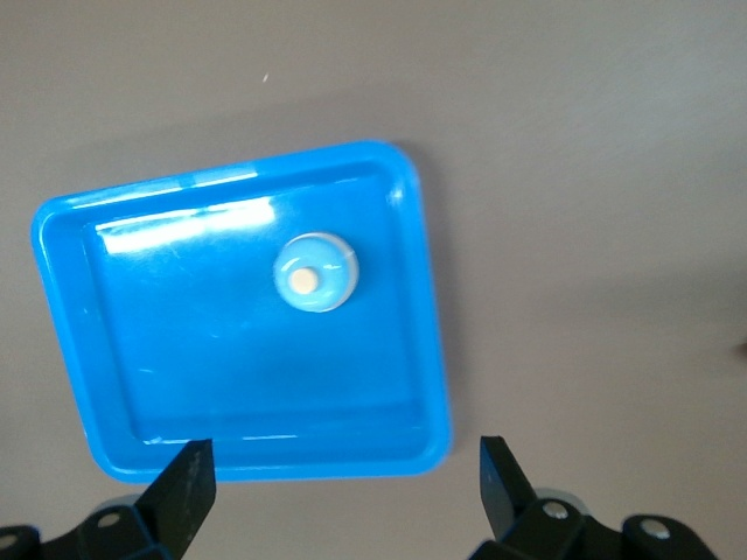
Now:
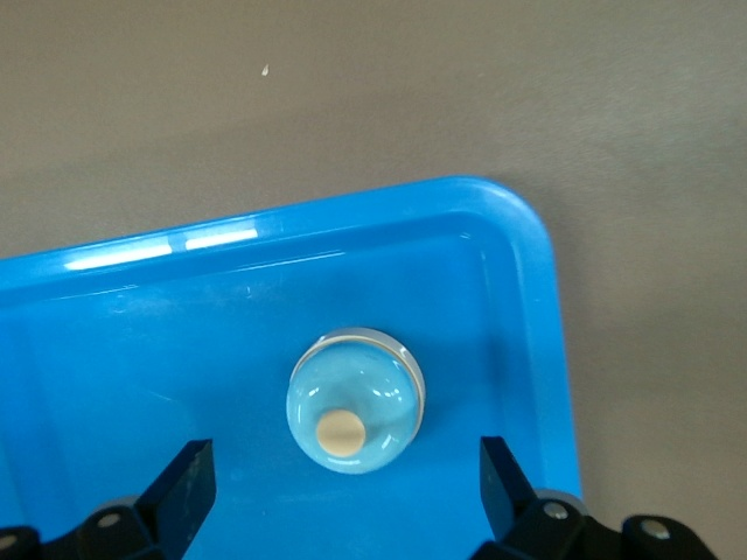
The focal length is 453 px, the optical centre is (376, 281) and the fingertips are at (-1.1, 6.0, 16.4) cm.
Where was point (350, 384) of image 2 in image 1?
[310, 256]
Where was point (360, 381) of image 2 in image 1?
[315, 257]
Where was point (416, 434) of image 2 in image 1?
[351, 293]
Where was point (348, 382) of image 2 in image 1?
[309, 257]
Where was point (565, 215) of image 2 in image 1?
[433, 165]
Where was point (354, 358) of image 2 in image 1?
[313, 245]
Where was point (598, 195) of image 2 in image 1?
[452, 154]
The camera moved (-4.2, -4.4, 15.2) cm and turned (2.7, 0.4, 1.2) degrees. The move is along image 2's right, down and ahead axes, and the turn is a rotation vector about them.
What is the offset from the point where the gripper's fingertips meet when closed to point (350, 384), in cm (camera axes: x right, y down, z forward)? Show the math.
Same point in image 1: (310, 256)
Lens distortion: small
Without the rotation = (310, 256) rotated by (-2.7, -0.4, -1.2) degrees = (307, 279)
Parallax in y = 279 - 384 = -105 px
Pixels from centre = 279 - 281 = -2 px
Depth = (focal length · move down - pixels from centre · move ahead) / parallax = (453 · (-4.4) - (-2) · 15.2) / (-105) = (-1993.2 - (-30.4)) / (-105) = -1962.8 / (-105) = 18.7 cm
Right of the camera = (x - centre x) · depth / focal length = (350 - 376) · 18.7 / 453 = -1.1 cm
Down from the camera = (y - centre y) · depth / focal length = (384 - 281) · 18.7 / 453 = 4.3 cm
Offset = (right, down, depth) - fingertips = (-1.1, 4.3, 18.7) - (-1.1, 6.0, 16.4) = (0.0, -1.7, 2.3) cm
Between the fingers? no
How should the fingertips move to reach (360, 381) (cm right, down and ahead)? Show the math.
Same point in image 1: (315, 257)
Lens distortion: small
Without the rotation = (315, 257) rotated by (-2.7, -0.4, -1.2) degrees = (312, 280)
Parallax in y = 280 - 381 = -101 px
Pixels from centre = 280 - 281 = -1 px
Depth = (focal length · move down - pixels from centre · move ahead) / parallax = (453 · (-4.4) - (-1) · 15.2) / (-101) = (-1993.2 - (-15.2)) / (-101) = -1978 / (-101) = 19.6 cm
Right of the camera = (x - centre x) · depth / focal length = (360 - 376) · 19.6 / 453 = -0.7 cm
Down from the camera = (y - centre y) · depth / focal length = (381 - 281) · 19.6 / 453 = 4.3 cm
Offset = (right, down, depth) - fingertips = (-0.7, 4.3, 19.6) - (-1.1, 6.0, 16.4) = (0.4, -1.7, 3.2) cm
Between the fingers? no
